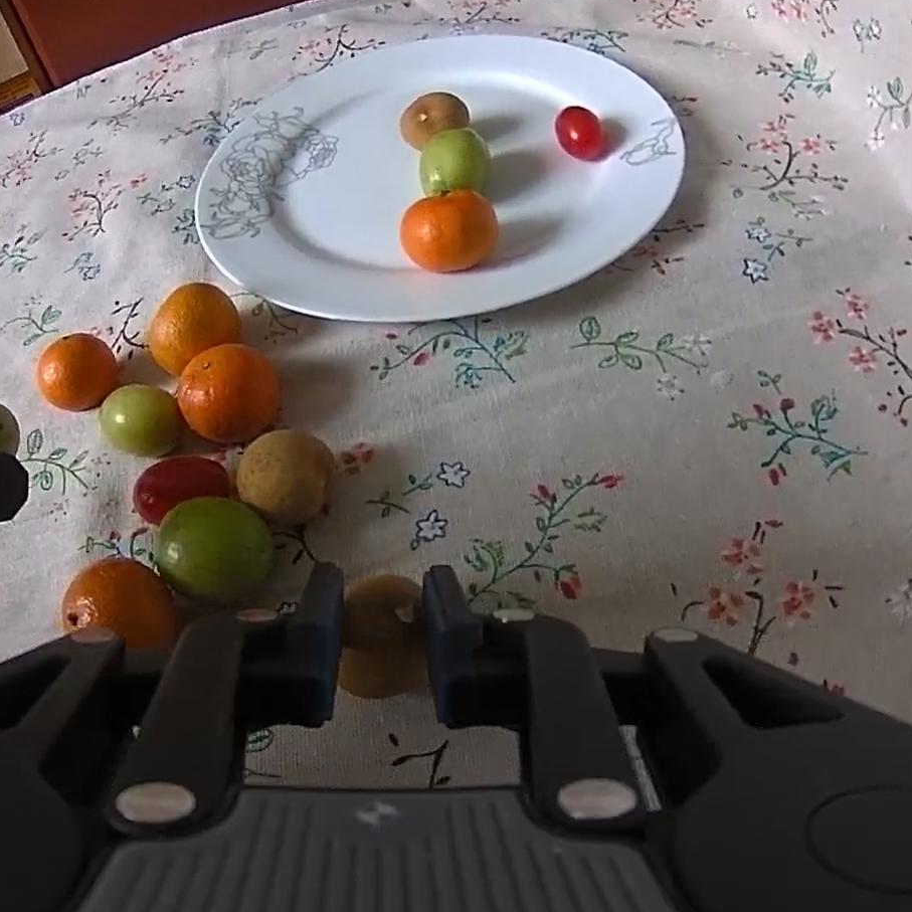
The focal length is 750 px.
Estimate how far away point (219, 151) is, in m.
0.331
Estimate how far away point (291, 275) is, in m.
0.270
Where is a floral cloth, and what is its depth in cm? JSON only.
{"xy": [868, 422], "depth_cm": 19.3}
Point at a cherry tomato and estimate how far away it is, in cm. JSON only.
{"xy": [170, 482], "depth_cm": 21.7}
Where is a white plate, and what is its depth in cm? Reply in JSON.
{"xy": [310, 186], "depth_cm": 31.6}
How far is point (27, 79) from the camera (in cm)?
57.8
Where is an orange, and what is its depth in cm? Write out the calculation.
Location: (448, 231)
Edge pixels: (401, 244), (497, 220)
Size in the image = √((497 - 401)² + (244 - 220)²) = 99 px
True size ≈ 3.4 cm
Distance = focal length × true size / size in the image = 750 × 3.4 / 99 = 25.8 cm
